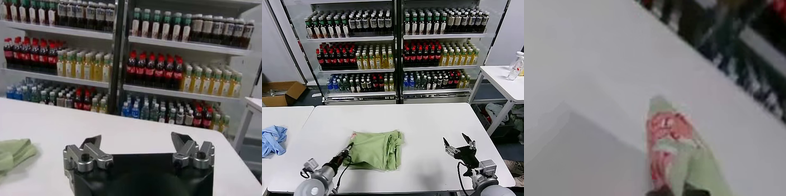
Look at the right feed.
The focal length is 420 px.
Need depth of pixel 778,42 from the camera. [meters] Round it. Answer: It's about 1.34 meters away.
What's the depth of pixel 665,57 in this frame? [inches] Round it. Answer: Pixel 665,57 sits about 20 inches away.
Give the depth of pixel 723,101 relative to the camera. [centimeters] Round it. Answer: 54 centimeters.
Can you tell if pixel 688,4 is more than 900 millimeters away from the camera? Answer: yes
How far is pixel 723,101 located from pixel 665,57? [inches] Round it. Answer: They're about 4 inches apart.
